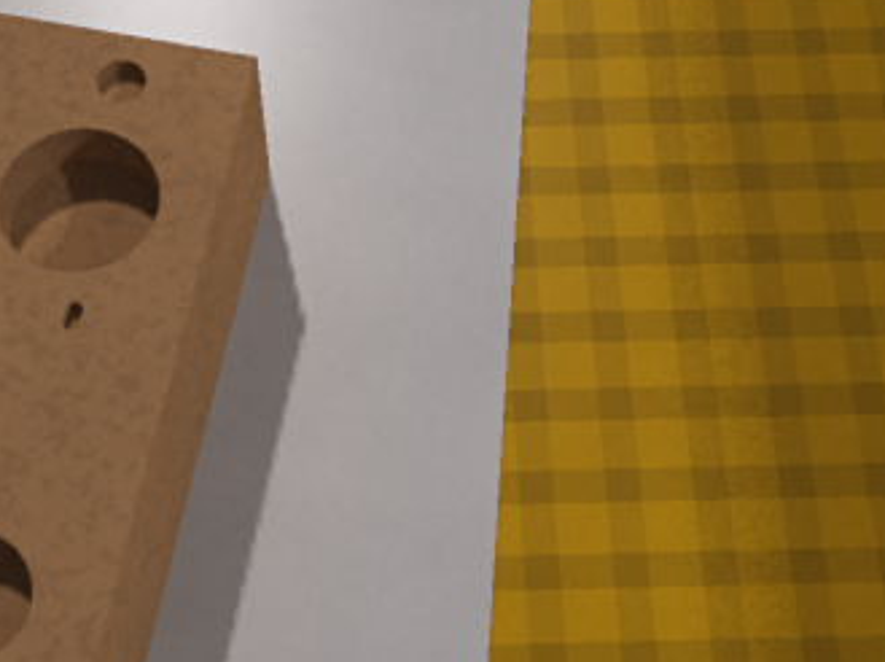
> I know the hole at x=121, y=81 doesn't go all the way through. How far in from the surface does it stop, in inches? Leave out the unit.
0.2
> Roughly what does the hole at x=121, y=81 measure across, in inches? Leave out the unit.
0.5
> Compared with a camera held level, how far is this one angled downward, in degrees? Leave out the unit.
66
